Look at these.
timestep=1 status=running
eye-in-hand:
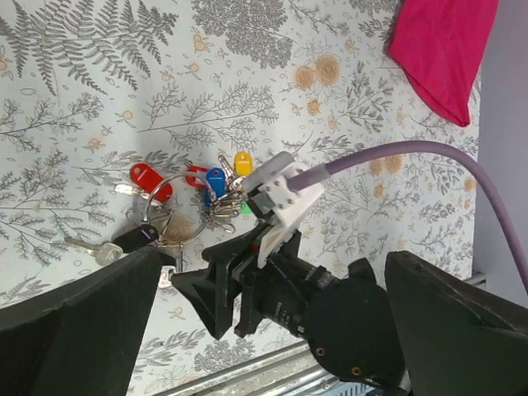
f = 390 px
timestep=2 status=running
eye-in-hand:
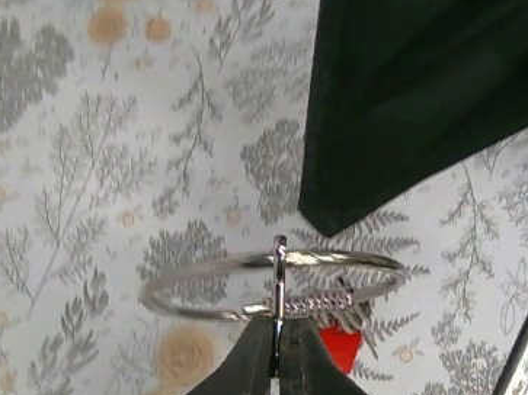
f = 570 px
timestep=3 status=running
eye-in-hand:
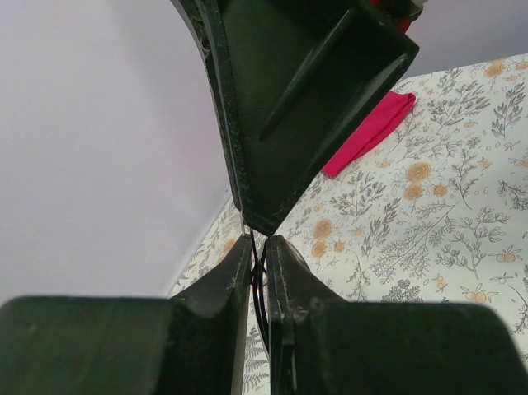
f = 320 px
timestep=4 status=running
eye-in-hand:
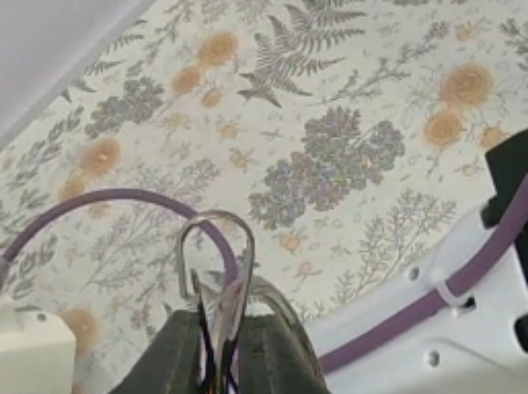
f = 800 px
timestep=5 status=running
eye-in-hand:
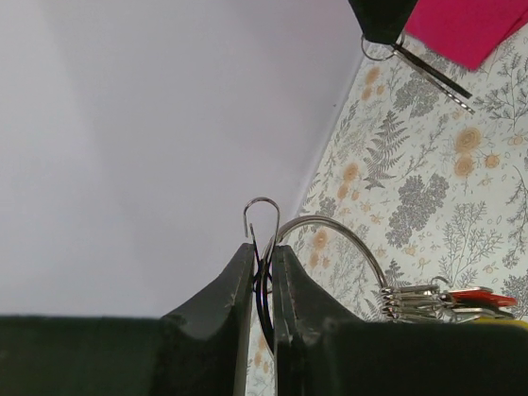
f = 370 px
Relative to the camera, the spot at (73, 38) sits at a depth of 61.6 cm.
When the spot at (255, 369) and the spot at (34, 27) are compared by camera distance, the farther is the spot at (255, 369).
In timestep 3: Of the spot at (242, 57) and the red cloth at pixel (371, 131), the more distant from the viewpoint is the red cloth at pixel (371, 131).
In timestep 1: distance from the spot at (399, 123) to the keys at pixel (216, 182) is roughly 32.4 cm
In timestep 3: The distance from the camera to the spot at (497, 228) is 38.9 cm.
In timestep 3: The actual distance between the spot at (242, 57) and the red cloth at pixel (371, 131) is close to 57.2 cm.
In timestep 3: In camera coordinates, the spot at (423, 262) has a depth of 42.3 cm.
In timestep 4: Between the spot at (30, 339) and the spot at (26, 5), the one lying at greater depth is the spot at (26, 5).
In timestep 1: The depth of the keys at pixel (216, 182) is 43.0 cm.
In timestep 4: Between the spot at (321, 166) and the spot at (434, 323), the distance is 35.9 cm.
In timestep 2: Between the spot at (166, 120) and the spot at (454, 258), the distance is 21.8 cm.
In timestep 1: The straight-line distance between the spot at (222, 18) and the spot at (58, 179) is 23.8 cm.
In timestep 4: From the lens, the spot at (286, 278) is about 59.4 cm away.
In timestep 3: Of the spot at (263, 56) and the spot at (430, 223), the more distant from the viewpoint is the spot at (430, 223).
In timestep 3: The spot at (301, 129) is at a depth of 10.5 cm.
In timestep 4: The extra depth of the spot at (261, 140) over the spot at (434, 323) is 38.8 cm.
